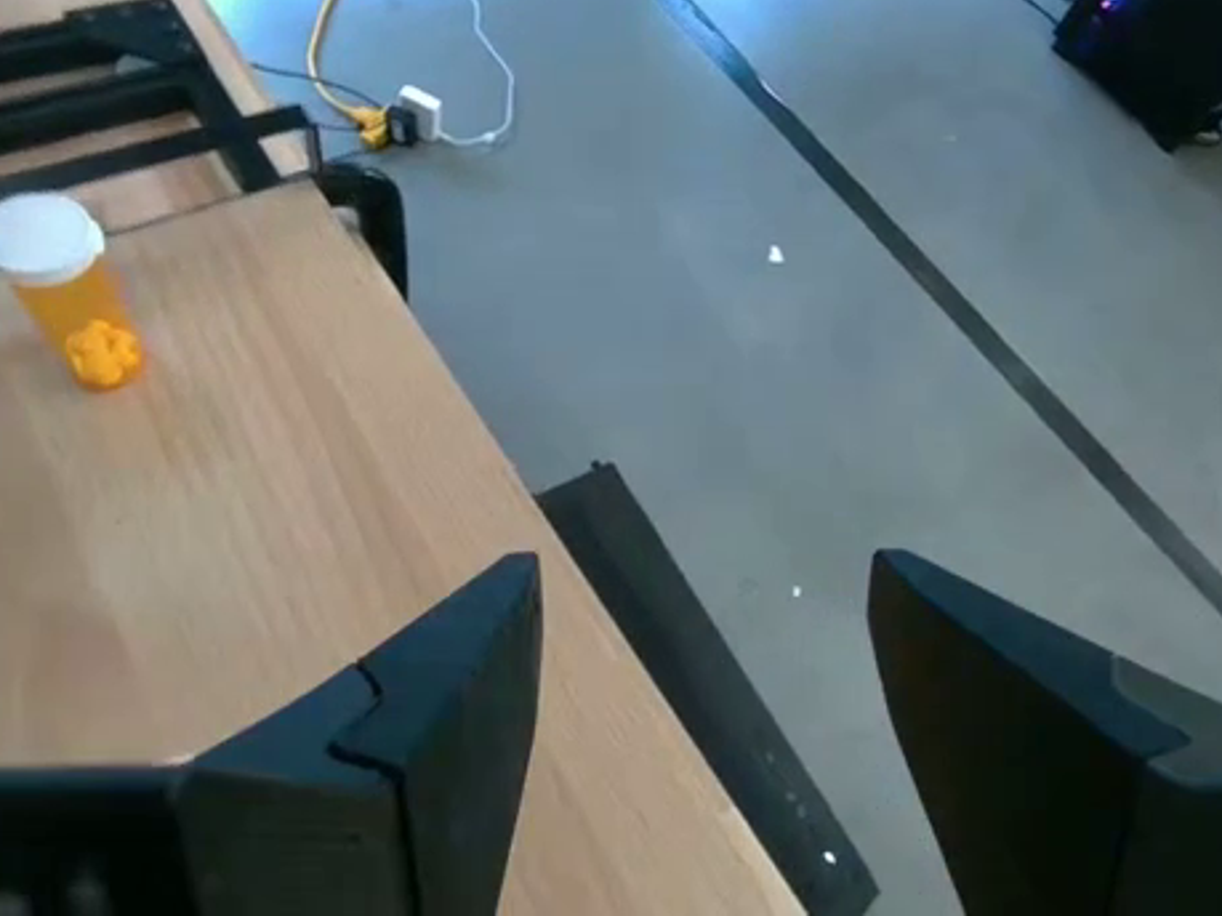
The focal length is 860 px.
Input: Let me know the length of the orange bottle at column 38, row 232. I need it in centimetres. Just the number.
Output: 6.3
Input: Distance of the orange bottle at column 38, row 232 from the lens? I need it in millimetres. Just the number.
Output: 218
